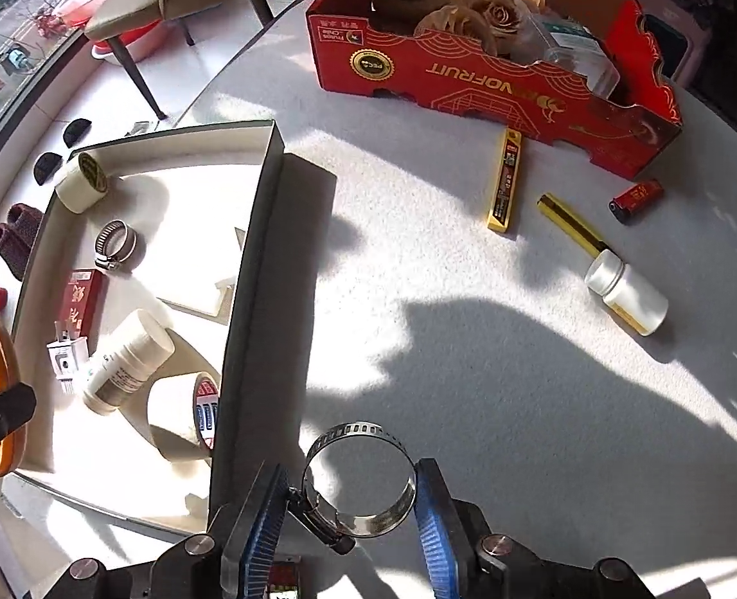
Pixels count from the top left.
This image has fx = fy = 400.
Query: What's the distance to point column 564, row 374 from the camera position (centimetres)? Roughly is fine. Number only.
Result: 25
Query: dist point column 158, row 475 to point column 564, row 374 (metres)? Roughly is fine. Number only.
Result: 0.30
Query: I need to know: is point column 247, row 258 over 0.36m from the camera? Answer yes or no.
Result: no
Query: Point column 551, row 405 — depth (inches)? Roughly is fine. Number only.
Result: 10
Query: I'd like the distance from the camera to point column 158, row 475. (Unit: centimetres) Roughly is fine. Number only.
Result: 23
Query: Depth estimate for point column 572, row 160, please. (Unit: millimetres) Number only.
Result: 305
